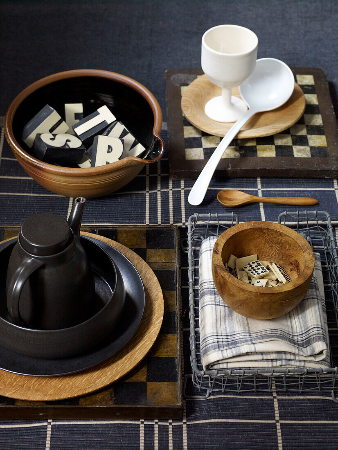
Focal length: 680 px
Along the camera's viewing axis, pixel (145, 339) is 99 centimeters out.
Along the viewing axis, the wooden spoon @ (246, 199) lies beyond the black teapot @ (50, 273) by 33 centimeters.
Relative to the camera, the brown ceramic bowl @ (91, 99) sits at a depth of 130 centimeters.
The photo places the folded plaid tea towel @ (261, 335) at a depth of 99 centimeters.
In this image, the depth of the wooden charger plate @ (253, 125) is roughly 130 centimeters.
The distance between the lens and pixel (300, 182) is 127 centimeters.
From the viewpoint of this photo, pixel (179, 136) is 130 centimeters away.
